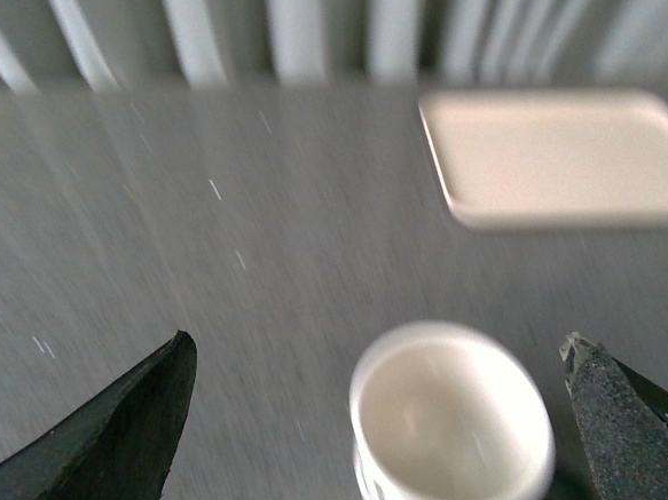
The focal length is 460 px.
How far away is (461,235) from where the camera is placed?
0.41 metres

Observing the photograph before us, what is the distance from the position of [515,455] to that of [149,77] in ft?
2.05

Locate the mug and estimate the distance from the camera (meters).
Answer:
(450,425), 0.293 meters

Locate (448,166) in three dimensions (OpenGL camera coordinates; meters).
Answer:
(0.120, 0.088, -0.481)

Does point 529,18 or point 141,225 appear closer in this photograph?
point 141,225

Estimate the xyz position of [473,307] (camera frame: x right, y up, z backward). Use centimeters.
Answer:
(11.0, -4.5, -35.9)

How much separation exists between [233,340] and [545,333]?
0.774 feet

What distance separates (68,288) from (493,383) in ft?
1.08

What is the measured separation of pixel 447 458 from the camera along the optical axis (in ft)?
0.92

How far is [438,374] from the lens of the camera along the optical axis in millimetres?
271

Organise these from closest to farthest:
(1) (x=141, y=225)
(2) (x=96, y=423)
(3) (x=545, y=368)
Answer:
(2) (x=96, y=423) → (3) (x=545, y=368) → (1) (x=141, y=225)

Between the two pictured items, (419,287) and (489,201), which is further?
(489,201)

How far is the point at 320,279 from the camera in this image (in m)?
0.38

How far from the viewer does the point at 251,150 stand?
19.85 inches

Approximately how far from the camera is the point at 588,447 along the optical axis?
0.09 meters

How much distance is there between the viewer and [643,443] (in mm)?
76

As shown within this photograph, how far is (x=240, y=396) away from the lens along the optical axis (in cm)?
31.0

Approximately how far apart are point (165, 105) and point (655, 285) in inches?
22.04
